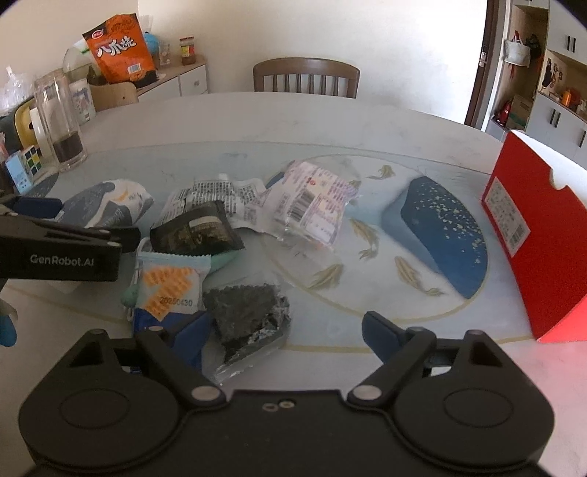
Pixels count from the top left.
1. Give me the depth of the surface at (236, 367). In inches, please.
It's roughly 5.9 inches from the lens.
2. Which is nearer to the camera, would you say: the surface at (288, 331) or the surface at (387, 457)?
The closer one is the surface at (387, 457).
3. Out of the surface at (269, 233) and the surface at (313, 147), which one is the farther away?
I'd go with the surface at (313, 147).
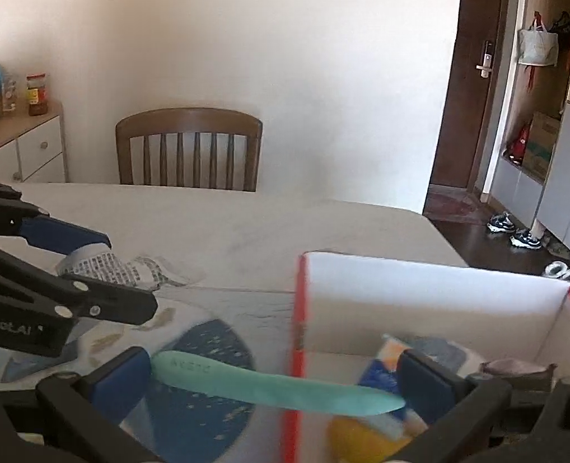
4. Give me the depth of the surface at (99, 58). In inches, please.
It's roughly 46.0 inches from the lens.
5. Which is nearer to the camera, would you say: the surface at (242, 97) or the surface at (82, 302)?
The closer one is the surface at (82, 302).
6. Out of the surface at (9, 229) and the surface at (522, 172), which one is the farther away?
I'd go with the surface at (522, 172).
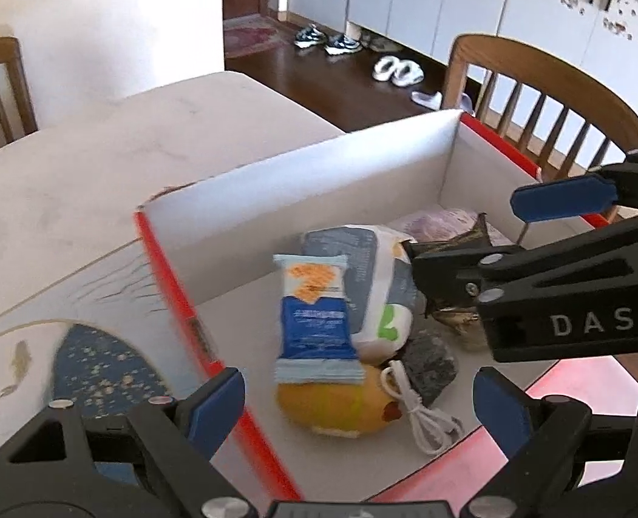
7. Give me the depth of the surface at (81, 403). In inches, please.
It's roughly 11.2 inches from the lens.
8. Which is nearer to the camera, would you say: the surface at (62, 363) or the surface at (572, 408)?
The closer one is the surface at (572, 408).
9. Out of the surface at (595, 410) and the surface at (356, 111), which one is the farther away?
I'd go with the surface at (356, 111).
